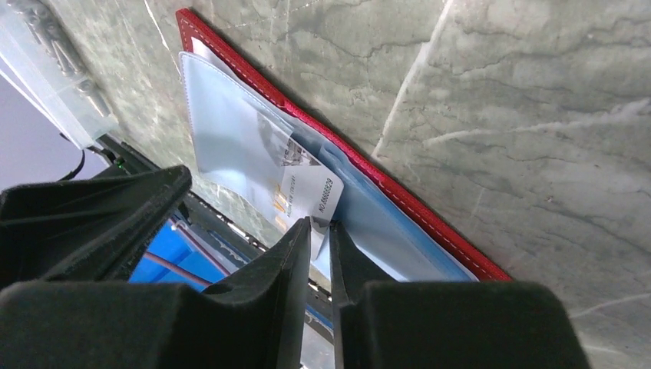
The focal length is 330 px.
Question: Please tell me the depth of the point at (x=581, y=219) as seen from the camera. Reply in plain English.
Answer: Roughly 3.0 inches from the viewpoint.

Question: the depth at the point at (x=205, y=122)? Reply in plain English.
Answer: Maybe 6.3 inches.

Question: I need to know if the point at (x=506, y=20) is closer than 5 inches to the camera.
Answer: Yes.

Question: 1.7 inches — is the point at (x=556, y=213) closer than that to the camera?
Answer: No.

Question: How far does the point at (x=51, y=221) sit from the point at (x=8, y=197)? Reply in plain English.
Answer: Close to 0.9 inches.

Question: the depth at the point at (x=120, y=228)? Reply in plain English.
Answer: Looks like 6.0 inches.

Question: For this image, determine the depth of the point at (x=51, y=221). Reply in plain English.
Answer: It's roughly 6.0 inches from the lens.

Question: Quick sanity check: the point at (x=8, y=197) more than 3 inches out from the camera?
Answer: Yes.

